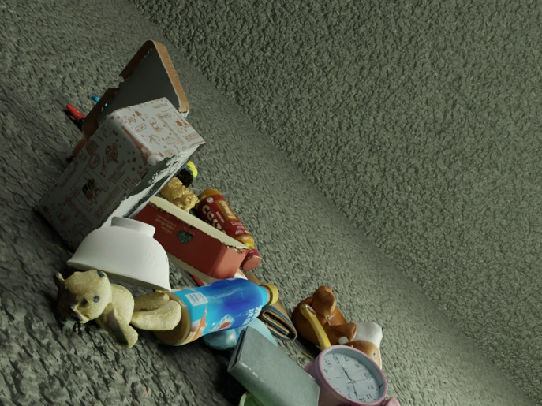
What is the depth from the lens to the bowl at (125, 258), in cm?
79.7
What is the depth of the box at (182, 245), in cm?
99.5
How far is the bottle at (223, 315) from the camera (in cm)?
91.0
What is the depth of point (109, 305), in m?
0.73
